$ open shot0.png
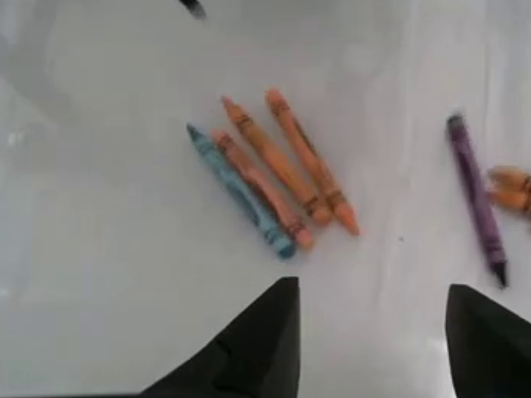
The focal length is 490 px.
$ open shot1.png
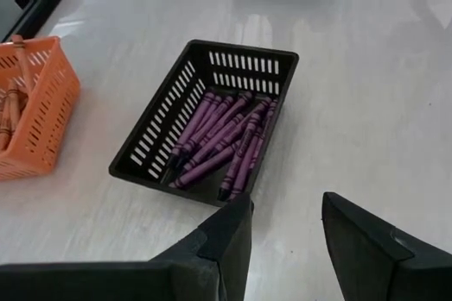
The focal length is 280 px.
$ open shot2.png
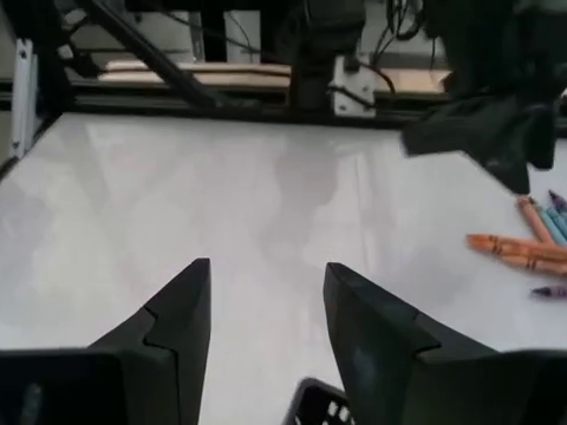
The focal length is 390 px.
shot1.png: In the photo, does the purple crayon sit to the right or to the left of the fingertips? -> left
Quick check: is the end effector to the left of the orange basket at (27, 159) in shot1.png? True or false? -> false
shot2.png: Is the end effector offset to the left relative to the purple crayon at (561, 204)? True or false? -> true
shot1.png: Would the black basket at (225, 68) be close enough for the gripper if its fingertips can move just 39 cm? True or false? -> true
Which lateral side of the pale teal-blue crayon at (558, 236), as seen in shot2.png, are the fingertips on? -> left
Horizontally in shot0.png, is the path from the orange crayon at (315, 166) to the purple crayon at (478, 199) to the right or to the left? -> right
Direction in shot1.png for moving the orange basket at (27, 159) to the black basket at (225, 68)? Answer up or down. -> up
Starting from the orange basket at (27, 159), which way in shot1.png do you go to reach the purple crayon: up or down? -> up
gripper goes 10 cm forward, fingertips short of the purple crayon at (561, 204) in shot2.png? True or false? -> true
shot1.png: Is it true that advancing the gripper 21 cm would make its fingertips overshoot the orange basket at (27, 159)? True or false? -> true
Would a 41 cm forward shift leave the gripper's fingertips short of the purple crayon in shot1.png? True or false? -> false
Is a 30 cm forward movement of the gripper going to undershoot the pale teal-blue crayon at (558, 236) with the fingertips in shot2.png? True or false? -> false
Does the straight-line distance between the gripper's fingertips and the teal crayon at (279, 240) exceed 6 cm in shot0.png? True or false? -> true
